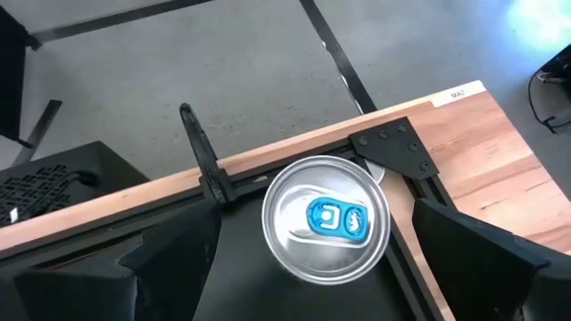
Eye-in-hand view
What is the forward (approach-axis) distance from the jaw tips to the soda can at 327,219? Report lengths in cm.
I'd say 0.6 centimeters.

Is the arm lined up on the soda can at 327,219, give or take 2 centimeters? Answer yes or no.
Yes.

